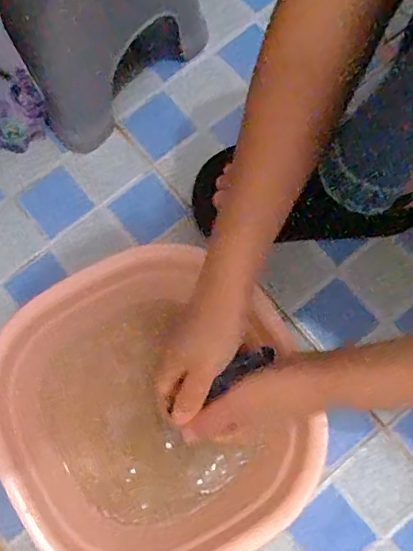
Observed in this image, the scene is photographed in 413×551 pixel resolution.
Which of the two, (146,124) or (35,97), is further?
(146,124)

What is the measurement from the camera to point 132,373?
0.505m

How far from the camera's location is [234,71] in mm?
637

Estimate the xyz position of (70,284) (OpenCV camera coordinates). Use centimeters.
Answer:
(-12.8, 0.9, 44.3)

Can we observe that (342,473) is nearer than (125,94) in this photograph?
Yes

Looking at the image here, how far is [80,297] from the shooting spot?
0.453 meters

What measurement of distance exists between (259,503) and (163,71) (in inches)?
19.58

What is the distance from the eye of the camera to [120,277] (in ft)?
1.529

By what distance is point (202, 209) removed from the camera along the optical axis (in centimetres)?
55.0

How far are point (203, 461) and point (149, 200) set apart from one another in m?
0.298

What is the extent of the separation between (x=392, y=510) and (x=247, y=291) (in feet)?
0.872

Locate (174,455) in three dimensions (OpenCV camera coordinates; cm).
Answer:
(-3.5, 18.6, 49.6)

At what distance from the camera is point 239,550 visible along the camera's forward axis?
15.88 inches

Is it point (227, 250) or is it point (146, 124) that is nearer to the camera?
point (227, 250)

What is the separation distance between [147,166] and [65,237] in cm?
12.9

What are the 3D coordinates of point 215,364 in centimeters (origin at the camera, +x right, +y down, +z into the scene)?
(0.6, 9.9, 54.2)

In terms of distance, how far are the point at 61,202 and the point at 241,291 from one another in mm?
231

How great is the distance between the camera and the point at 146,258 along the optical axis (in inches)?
18.44

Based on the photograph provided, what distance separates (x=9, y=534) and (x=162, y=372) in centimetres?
23.0

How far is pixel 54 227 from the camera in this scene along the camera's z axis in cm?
55.4

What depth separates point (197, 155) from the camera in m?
0.600
